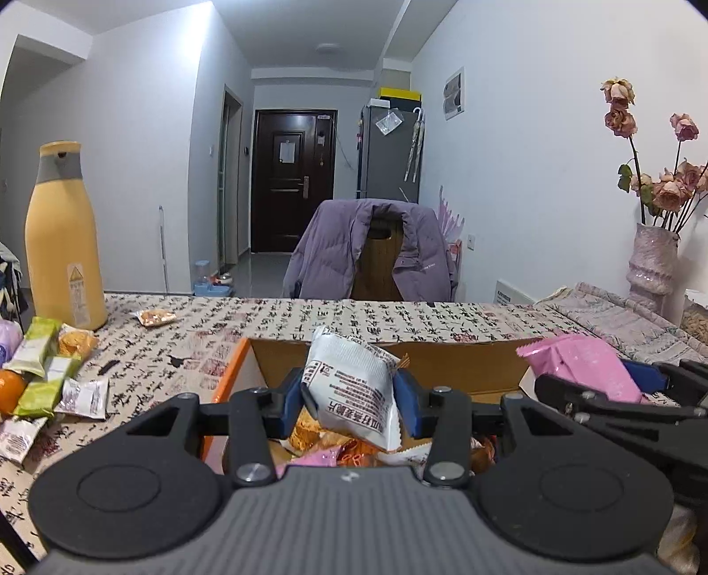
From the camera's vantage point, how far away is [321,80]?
12.743 ft

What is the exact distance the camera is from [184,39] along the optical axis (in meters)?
1.887

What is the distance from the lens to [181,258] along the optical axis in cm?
246.2

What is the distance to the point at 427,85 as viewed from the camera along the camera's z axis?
8.292 ft

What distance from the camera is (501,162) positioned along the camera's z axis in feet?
4.823

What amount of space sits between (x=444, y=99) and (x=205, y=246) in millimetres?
2460

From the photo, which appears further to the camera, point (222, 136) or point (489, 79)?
point (222, 136)

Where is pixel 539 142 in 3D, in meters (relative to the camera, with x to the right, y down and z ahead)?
(0.800, -0.652, 1.139)

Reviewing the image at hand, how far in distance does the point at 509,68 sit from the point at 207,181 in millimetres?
2645

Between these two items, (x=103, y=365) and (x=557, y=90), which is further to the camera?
(x=557, y=90)

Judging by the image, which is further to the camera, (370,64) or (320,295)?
(370,64)

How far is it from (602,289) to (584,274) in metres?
0.308

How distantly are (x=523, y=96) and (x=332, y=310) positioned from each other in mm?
1398

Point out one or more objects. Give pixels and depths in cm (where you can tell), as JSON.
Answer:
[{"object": "white snack packet", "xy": [354, 394], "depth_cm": 13.9}, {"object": "purple jacket", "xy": [329, 247], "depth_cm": 114.2}, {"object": "open cardboard box", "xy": [460, 367], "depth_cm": 33.3}, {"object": "yellow bottle", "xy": [62, 239]}, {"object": "orange", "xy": [9, 389]}]

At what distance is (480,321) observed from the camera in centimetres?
57.4

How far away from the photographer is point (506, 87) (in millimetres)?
1311

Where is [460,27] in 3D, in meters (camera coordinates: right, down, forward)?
(0.775, -1.912, 1.685)

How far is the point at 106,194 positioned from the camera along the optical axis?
2186 millimetres
